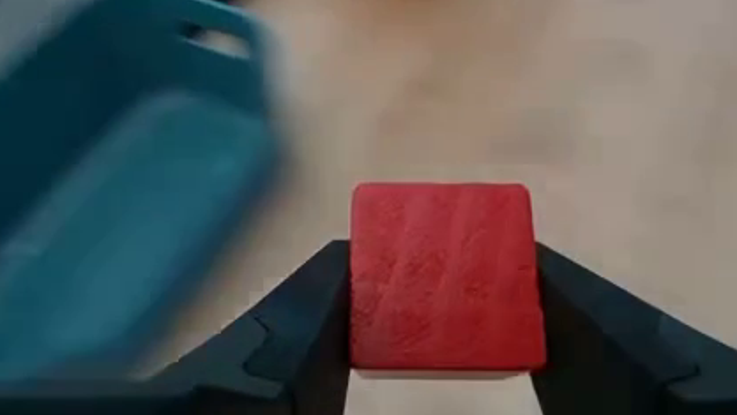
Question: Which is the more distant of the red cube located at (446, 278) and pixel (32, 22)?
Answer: pixel (32, 22)

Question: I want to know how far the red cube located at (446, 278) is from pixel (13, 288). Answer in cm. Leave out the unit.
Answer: 20.6

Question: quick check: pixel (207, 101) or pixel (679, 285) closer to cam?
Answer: pixel (679, 285)

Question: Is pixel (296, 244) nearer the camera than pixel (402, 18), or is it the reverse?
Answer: pixel (296, 244)

